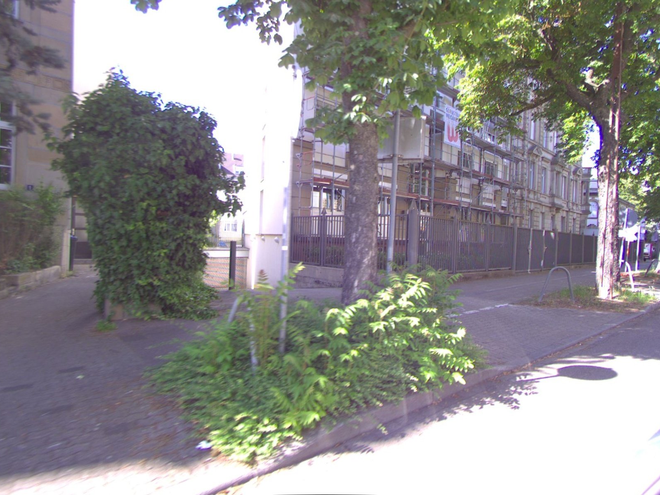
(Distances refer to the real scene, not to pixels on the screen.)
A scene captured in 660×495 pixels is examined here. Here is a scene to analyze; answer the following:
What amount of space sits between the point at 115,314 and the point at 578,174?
154 feet

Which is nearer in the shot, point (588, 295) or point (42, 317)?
point (42, 317)

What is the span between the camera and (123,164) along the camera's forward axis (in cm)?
552

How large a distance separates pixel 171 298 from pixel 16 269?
4.67 m

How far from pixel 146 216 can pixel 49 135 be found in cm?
194

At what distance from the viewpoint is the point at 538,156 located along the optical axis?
3395 cm

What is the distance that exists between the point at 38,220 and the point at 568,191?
43.9 m

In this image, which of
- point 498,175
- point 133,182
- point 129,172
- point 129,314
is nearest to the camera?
point 133,182

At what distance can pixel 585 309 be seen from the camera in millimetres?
9375

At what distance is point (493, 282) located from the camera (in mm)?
13169

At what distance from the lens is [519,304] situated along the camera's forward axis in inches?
379

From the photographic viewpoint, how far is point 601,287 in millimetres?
11387

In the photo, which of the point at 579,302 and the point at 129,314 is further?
the point at 579,302

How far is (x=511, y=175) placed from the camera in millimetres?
30876

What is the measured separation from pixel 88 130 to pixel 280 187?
11.8 metres

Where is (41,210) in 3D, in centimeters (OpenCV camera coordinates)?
(-647, -80, 912)

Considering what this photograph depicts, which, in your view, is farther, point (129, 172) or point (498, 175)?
point (498, 175)

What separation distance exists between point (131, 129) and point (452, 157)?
836 inches

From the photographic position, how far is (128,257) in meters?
5.81

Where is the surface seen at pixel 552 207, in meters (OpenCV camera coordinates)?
(20.30, -3.50, 37.53)

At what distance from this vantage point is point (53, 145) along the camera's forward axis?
6.05m

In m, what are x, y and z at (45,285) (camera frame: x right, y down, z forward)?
(-6.42, 0.83, 9.19)

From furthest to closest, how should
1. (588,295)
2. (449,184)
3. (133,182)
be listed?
(449,184) > (588,295) > (133,182)
